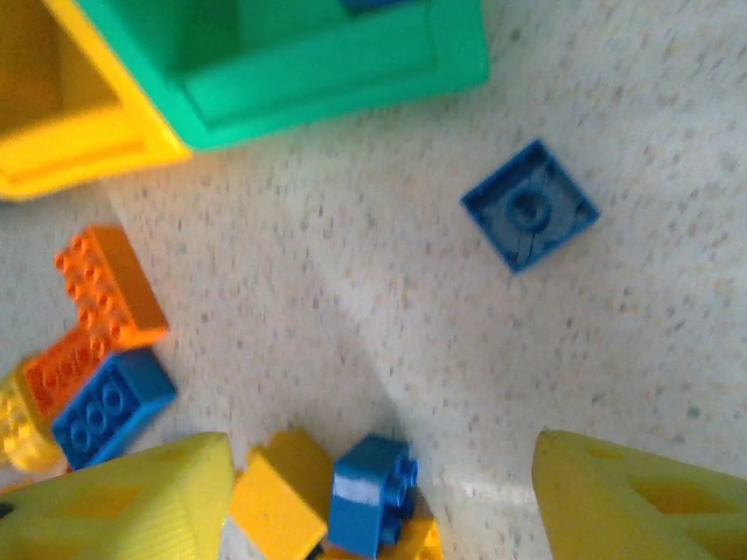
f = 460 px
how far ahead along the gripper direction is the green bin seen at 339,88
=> 0.100 m along the approach axis.
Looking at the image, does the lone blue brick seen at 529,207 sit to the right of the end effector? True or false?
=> True.
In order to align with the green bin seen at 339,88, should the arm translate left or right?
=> Left.
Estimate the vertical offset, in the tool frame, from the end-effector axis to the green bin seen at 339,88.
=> For the arm to point straight at the green bin seen at 339,88, its up/down shift in the end effector's frame is 0.064 m up.
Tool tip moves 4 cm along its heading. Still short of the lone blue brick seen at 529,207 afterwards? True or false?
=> True.
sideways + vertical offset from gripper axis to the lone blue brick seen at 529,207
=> Go 0.048 m to the right and 0.029 m up.
